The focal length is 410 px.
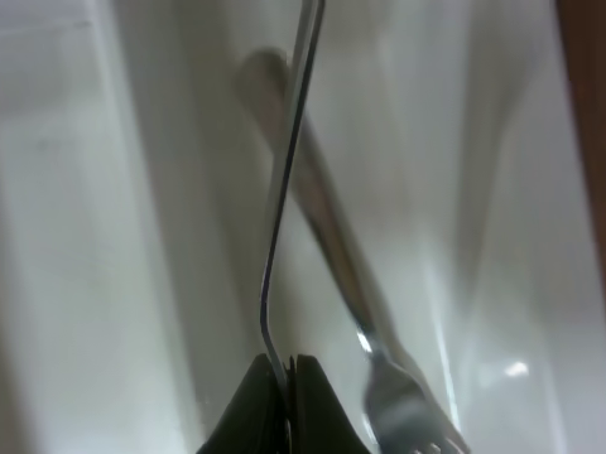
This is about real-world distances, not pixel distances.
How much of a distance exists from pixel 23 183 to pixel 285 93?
104mm

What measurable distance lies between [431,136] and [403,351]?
8.5cm

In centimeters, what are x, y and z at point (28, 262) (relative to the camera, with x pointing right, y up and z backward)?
(-10.2, -1.3, -14.7)

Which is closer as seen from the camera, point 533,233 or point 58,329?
point 58,329

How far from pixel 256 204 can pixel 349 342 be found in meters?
0.063

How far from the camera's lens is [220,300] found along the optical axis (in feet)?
0.494

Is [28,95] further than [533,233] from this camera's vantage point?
No

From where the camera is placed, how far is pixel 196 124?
151 millimetres

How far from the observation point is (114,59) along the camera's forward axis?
0.490 ft

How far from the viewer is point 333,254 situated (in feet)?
0.513

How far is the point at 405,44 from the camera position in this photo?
0.537ft

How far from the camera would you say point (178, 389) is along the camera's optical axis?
15.1 cm

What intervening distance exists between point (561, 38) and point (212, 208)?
6.29 inches

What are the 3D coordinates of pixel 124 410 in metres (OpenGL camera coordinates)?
(-0.067, -0.068, -0.149)

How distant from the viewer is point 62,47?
0.147m

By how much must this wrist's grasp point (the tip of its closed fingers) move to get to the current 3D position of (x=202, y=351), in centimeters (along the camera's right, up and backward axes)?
(-3.3, -1.2, -5.6)

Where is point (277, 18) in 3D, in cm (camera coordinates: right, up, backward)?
(-1.0, 7.9, -15.4)

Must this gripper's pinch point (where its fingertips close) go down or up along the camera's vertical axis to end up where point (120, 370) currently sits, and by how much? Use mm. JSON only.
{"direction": "down", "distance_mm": 19}

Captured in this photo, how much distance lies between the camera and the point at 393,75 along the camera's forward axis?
163mm

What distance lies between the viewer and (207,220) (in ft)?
0.494

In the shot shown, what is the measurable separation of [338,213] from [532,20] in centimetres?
11.5

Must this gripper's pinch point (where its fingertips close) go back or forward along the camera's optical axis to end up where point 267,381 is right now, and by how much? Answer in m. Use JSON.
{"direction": "back", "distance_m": 0.018}

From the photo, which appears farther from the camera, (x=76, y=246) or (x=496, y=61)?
(x=496, y=61)

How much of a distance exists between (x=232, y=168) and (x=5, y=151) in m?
0.085

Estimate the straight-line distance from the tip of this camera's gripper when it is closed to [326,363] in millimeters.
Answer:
64
